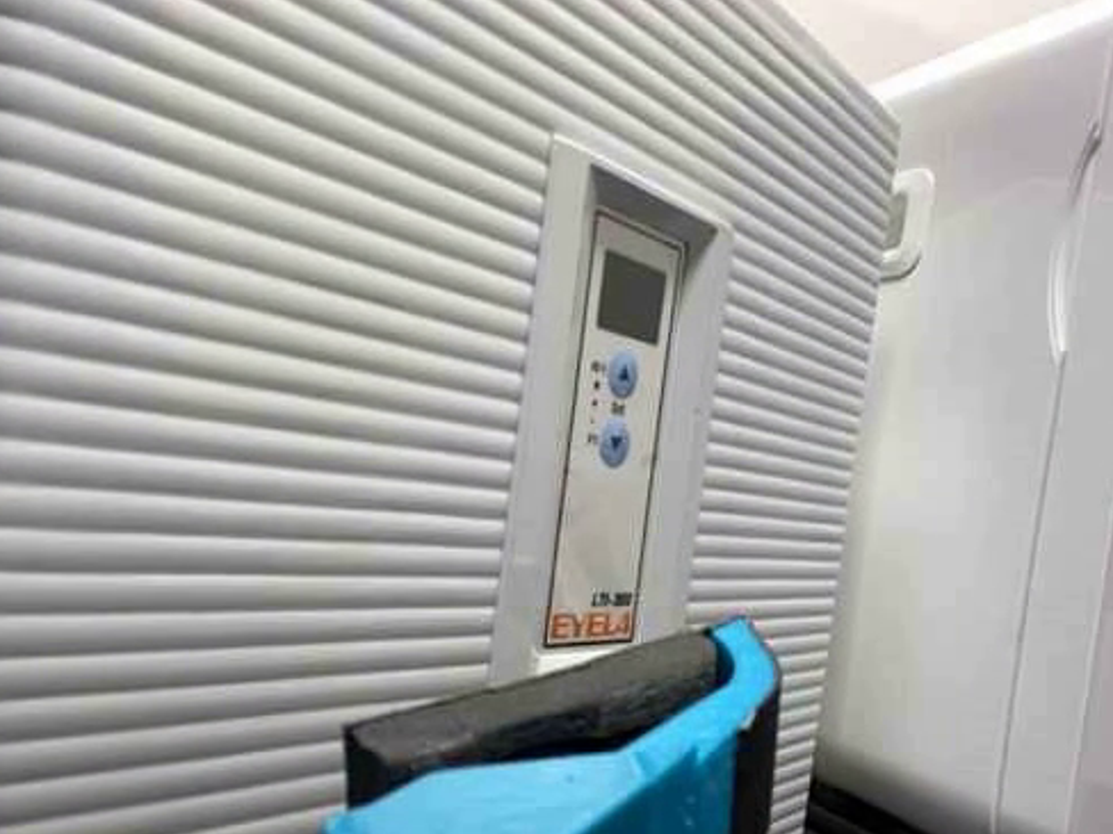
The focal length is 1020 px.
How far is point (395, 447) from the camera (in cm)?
22.8
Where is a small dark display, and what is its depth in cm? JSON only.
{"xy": [632, 288], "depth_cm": 28.7}
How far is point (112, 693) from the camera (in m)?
0.189
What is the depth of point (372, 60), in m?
0.211
